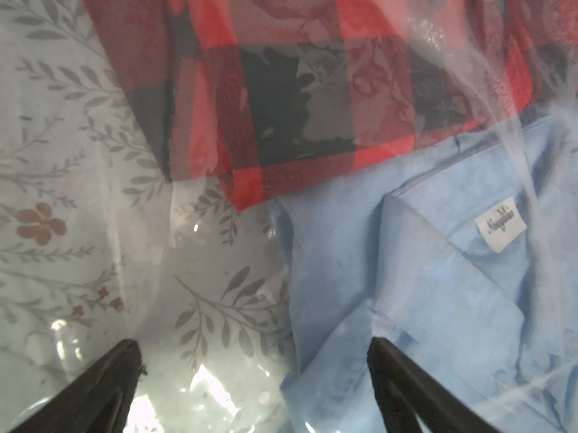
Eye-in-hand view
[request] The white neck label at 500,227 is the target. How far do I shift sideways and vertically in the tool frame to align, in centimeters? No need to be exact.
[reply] Shift 13cm right and 2cm up.
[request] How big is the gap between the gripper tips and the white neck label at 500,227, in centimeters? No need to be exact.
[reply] Close to 14cm.
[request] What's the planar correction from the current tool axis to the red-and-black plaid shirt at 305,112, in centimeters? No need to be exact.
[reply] It's 2cm right and 8cm up.
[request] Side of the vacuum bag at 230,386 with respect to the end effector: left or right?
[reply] Going by the photo, left.
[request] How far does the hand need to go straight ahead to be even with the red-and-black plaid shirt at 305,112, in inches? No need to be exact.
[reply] That'd be 2in.
